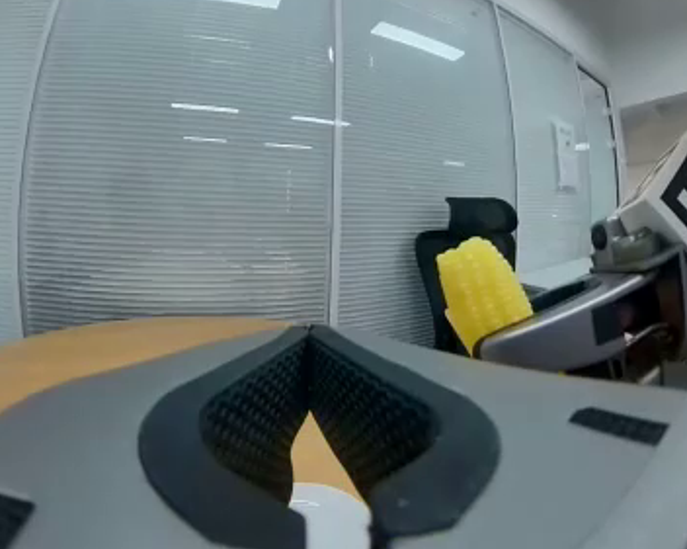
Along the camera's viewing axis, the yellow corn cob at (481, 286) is 179 millimeters out.
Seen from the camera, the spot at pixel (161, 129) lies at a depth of 726 millimeters.
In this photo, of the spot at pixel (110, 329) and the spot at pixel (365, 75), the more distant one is the spot at pixel (365, 75).
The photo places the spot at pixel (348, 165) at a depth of 1000 millimeters.
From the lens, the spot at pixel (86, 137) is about 633 millimeters away.
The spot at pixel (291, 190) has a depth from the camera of 944 millimeters.
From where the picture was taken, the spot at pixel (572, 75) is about 1671 millimeters away.
